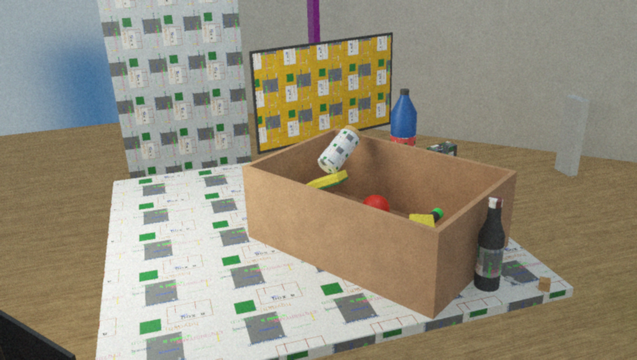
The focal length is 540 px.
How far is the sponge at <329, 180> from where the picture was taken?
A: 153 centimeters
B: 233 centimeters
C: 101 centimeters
A
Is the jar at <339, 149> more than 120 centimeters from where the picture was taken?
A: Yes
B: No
A
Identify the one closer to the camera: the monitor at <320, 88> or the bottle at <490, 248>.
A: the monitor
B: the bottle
B
